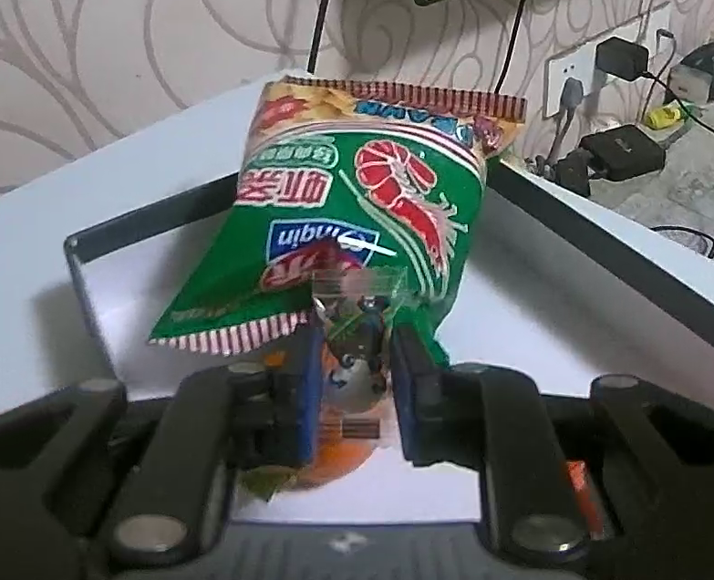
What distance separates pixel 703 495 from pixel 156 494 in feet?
0.200

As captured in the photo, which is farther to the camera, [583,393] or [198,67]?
[198,67]

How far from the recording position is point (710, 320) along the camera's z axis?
200 mm

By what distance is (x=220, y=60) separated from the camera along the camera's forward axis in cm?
54.4

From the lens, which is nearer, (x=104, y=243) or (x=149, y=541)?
(x=149, y=541)

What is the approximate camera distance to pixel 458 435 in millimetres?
105

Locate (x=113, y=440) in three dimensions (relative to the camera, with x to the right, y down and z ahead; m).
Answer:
(-0.034, 0.022, 0.089)

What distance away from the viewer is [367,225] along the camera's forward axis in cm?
20.7

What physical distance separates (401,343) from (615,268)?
130 millimetres

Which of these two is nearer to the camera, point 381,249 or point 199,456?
point 199,456

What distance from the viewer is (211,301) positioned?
8.47 inches

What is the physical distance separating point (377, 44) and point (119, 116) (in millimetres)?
270

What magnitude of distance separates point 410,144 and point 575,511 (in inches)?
7.10

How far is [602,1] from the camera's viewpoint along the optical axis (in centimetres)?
82.5

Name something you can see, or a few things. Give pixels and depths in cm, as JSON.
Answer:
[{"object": "red prawn", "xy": [350, 224], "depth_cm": 20.5}]

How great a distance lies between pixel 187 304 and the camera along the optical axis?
0.704 ft

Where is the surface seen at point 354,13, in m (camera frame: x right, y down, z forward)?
(-0.002, -0.260, 0.600)

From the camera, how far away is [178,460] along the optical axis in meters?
0.082
